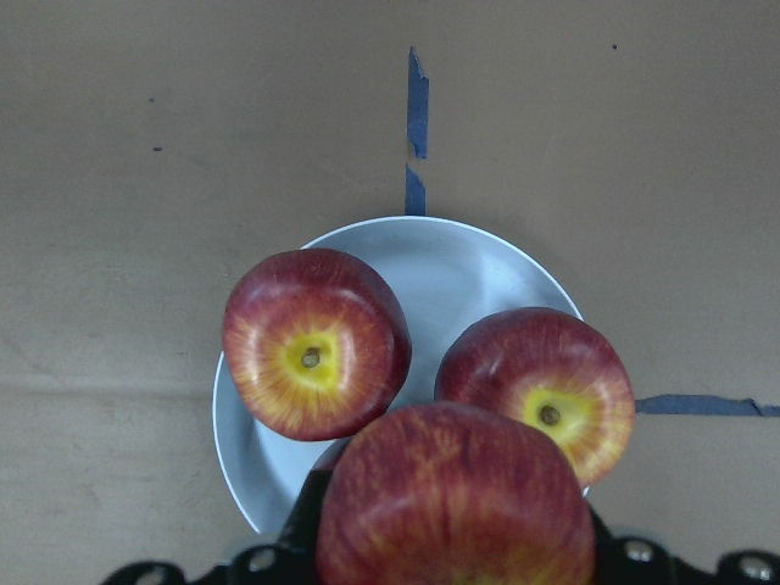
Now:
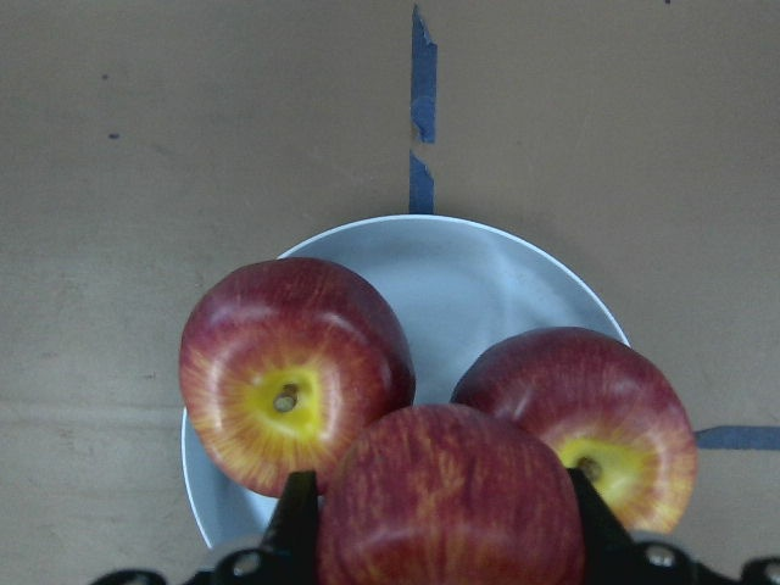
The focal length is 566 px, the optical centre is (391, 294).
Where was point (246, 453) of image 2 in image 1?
[279, 401]
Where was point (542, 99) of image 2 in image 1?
[515, 124]
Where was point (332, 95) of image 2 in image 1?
[342, 118]
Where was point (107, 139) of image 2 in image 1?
[152, 152]
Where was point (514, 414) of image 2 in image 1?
[491, 370]
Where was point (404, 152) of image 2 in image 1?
[401, 166]
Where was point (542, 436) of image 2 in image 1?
[513, 387]
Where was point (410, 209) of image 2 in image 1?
[405, 212]
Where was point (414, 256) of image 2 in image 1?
[410, 251]
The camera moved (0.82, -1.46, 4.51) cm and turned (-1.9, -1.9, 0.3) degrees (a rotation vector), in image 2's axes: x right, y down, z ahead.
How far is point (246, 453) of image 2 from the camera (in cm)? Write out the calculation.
In image 1: (279, 401)
Lens distortion: small
Without the rotation = (279, 401) rotated by (1.9, 1.9, -0.3) degrees = (299, 382)
Disparity in y = 382 − 453 = -71 px
Pixels from centre = 382 − 294 = 88 px
Depth = (focal length × move down − pixels from centre × move ahead) / disparity = (566 × (-1.46) − 88 × 4.51) / (-71) = (-826.36 − 396.88) / (-71) = -1223.24 / (-71) = 17.2 cm
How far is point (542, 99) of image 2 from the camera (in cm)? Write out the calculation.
In image 1: (515, 124)
Lens distortion: small
Without the rotation = (515, 124) rotated by (1.9, 1.9, -0.3) degrees = (535, 101)
Disparity in x = 535 − 542 = -7 px, too small to triangulate
Depth by eye ≈ 22.4 cm
